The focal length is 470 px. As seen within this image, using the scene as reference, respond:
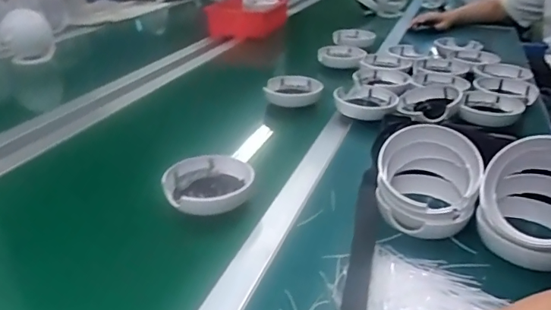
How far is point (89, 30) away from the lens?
1.644m

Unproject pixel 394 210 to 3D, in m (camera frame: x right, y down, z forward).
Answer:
(0.145, 0.067, 0.570)

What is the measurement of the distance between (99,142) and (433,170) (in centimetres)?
68.5

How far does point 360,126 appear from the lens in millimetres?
850

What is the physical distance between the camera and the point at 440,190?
2.095 feet

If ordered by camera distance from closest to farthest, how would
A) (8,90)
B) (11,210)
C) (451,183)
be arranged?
(451,183), (11,210), (8,90)

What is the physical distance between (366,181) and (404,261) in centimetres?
15.7

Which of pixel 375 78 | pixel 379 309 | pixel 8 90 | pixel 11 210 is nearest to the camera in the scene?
pixel 379 309

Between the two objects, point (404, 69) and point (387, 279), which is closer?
point (387, 279)

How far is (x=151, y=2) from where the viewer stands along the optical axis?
2.005 meters

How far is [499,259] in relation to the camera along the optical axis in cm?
52.8

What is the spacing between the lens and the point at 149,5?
201.2 cm

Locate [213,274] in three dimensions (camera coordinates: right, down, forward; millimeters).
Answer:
(-142, 274, 1074)

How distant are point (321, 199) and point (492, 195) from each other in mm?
224

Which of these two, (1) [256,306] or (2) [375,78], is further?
(2) [375,78]

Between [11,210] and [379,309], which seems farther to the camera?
[11,210]

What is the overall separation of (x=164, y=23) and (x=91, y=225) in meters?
1.205

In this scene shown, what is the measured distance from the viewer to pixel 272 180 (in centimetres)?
101.2

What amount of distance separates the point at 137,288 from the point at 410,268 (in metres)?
0.700

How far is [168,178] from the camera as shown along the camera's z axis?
2.028 feet

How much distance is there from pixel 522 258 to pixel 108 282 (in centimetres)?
80.2

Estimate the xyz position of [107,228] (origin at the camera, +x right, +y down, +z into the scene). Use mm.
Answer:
(-353, 154, 982)

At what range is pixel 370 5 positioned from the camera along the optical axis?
1.838 m
